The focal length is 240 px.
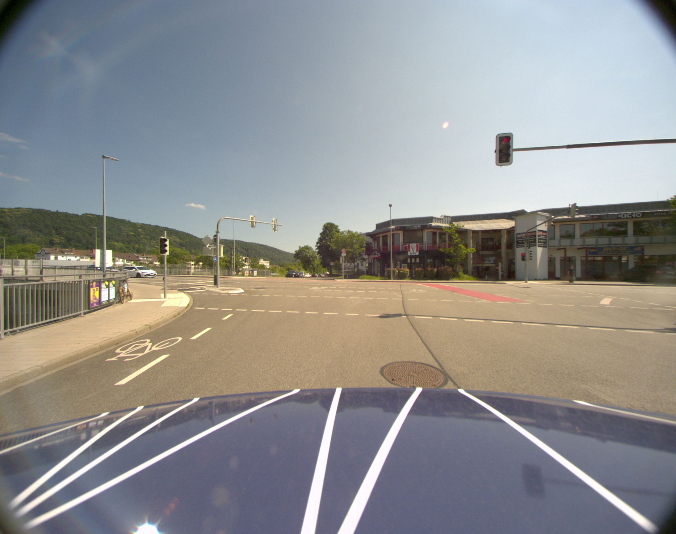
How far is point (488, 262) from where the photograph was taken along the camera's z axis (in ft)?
99.9

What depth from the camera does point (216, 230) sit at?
16825mm

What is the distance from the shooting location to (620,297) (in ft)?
39.2

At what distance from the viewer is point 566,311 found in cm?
850

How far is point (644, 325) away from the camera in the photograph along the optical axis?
665 cm

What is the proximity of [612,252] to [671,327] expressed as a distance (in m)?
29.9

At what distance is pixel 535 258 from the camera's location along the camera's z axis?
27.0 m

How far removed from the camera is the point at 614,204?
27743mm

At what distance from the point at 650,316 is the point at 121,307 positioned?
19.2 m

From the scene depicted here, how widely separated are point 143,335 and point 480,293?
15.3 metres

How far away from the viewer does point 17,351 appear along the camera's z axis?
4.69m

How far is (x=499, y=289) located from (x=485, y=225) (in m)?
19.3

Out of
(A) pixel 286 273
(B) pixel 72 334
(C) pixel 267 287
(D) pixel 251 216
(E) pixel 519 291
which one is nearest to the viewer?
(B) pixel 72 334

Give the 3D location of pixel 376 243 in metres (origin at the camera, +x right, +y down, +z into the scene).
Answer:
(7.38, -5.14, 46.59)

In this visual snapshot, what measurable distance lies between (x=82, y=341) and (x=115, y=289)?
5.77 metres

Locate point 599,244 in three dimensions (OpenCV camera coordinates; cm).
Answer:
(2949, -284, 2695)

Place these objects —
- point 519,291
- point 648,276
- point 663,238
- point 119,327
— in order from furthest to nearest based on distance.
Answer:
point 663,238
point 648,276
point 519,291
point 119,327

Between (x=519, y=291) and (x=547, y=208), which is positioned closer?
(x=519, y=291)

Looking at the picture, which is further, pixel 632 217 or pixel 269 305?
pixel 632 217

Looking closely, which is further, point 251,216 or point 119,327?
point 251,216

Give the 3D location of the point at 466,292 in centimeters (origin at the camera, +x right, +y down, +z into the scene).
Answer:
(757, 137, 1416)

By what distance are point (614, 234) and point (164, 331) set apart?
50469 mm

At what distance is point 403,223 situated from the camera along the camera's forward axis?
34659mm
